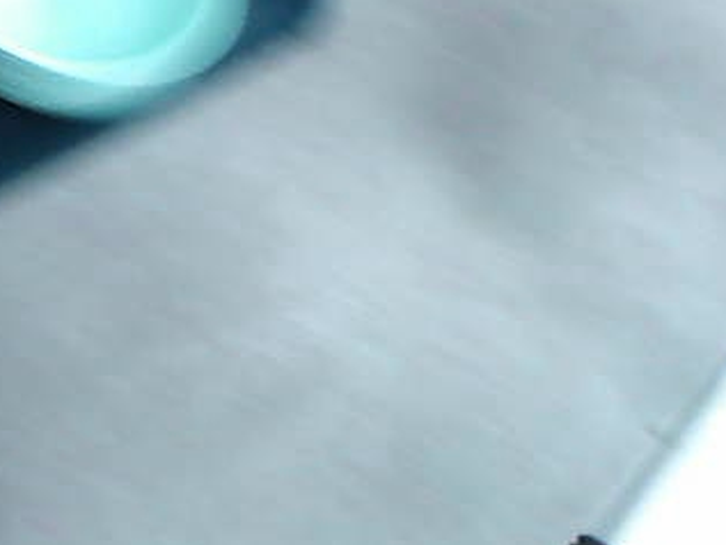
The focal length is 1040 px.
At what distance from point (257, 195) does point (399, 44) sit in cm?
13.3

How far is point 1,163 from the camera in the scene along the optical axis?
38.3cm

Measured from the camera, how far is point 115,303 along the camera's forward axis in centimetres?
38.2

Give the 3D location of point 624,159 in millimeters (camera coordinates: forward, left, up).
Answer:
(562, -134, 58)

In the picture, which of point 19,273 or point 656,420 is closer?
point 19,273

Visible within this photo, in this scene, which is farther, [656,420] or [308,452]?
[656,420]

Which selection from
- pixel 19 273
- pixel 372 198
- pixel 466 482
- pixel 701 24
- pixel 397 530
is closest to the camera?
pixel 19 273

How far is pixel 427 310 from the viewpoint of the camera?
45.1cm

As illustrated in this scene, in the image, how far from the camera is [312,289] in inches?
16.84

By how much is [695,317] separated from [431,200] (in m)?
0.149

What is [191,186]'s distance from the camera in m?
0.423

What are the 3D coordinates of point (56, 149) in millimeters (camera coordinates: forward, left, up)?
(398, 119, 48)

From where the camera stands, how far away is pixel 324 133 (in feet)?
1.547

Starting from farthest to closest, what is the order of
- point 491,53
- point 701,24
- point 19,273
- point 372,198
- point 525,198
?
1. point 701,24
2. point 491,53
3. point 525,198
4. point 372,198
5. point 19,273

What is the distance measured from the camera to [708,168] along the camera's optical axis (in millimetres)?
592

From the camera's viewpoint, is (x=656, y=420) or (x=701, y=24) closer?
(x=656, y=420)

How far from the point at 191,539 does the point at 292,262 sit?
127 millimetres

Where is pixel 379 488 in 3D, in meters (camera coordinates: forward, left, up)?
(0.398, -0.006, -0.083)

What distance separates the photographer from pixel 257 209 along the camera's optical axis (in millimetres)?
434

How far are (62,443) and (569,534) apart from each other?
0.690ft

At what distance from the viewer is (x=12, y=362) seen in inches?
13.82

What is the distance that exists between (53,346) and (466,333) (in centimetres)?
18.1

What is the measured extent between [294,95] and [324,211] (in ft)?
0.201
